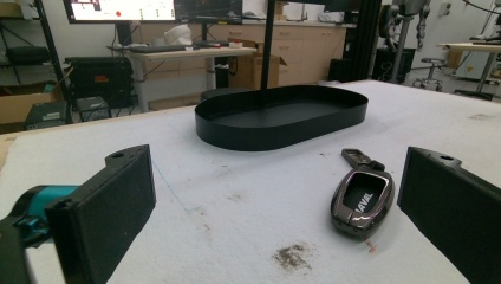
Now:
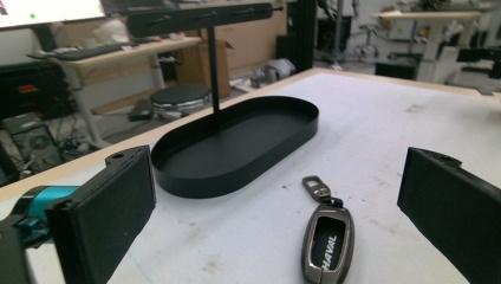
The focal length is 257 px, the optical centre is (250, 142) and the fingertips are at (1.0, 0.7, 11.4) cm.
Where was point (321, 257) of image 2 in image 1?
[354, 205]
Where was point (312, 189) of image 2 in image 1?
[352, 157]
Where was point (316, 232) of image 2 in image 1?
[350, 184]
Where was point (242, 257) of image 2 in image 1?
[269, 196]
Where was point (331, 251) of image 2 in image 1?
[365, 203]
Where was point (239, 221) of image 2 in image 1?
[270, 171]
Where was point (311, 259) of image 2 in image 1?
[342, 203]
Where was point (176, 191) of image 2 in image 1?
[214, 140]
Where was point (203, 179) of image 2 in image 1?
[242, 129]
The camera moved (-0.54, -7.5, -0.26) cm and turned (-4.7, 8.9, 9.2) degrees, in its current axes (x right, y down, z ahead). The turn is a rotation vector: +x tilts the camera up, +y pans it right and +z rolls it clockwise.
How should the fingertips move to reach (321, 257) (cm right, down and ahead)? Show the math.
Same point in image 1: (354, 205)
Lens distortion: small
With the camera's turn undone = (354, 205) rotated by (4.7, -8.9, -9.2) degrees = (315, 167)
Disparity in y = 167 - 257 = -90 px
Pixels from centre = 167 - 142 = 25 px
Depth = (focal length * move down - pixels from centre * move ahead) / disparity = (257 * (-7.5) - 25 * (-0.26)) / (-90) = (-1927.5 - (-6.5)) / (-90) = -1921 / (-90) = 21.3 cm
Right of the camera = (x - centre x) * depth / focal length = (321 - 250) * 21.3 / 257 = 5.9 cm
Down from the camera = (y - centre y) * depth / focal length = (257 - 142) * 21.3 / 257 = 9.5 cm
From the fingertips = (right, down, depth) - fingertips = (5.9, 9.5, 21.3) - (1.0, 0.7, 11.4) = (4.9, 8.8, 9.9) cm
Between the fingers? no
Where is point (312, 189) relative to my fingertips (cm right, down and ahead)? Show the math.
Same point in image 1: (352, 157)
Lens distortion: small
With the camera's turn undone = (352, 157) rotated by (4.7, -8.9, -9.2) degrees = (308, 123)
Disparity in y = 123 - 189 = -66 px
Pixels from centre = 123 - 142 = -19 px
Depth = (focal length * move down - pixels from centre * move ahead) / disparity = (257 * (-7.5) - (-19) * (-0.26)) / (-66) = (-1927.5 - 4.94) / (-66) = -1932.44 / (-66) = 29.3 cm
Right of the camera = (x - centre x) * depth / focal length = (312 - 250) * 29.3 / 257 = 7.1 cm
Down from the camera = (y - centre y) * depth / focal length = (189 - 142) * 29.3 / 257 = 5.4 cm
From the fingertips = (right, down, depth) - fingertips = (7.1, 5.4, 29.3) - (1.0, 0.7, 11.4) = (6.1, 4.7, 17.9) cm
Between the fingers? no
